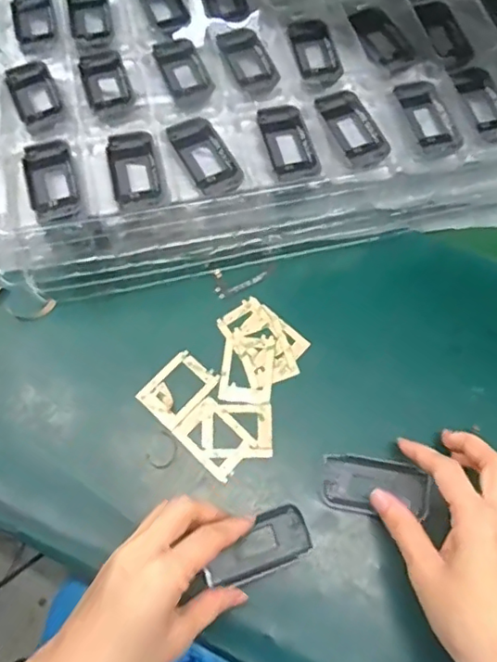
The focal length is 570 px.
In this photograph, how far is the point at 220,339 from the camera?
0.46 metres

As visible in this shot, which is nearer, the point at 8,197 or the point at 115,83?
the point at 8,197

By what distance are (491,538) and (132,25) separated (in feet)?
1.62

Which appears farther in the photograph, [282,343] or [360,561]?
[282,343]

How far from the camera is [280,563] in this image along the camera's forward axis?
398 millimetres

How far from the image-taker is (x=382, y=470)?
42.0 centimetres

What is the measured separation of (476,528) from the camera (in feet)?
1.10

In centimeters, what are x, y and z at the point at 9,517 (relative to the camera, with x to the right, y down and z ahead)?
(-16.9, 13.1, 41.0)

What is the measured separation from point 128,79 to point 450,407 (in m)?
0.37

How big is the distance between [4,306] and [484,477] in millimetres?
387

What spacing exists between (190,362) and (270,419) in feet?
0.26

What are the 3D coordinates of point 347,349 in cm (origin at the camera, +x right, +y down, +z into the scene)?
(7.9, 1.4, 45.8)

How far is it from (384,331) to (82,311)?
0.25m

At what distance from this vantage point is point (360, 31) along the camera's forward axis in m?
0.50

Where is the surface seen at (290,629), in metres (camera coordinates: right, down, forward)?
(0.028, 0.196, 0.386)

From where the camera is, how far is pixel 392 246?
497 mm

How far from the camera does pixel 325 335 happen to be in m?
0.46

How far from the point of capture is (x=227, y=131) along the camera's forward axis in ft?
1.49

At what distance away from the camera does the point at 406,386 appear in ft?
1.47

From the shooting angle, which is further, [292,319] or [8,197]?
[292,319]

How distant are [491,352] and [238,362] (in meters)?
0.20
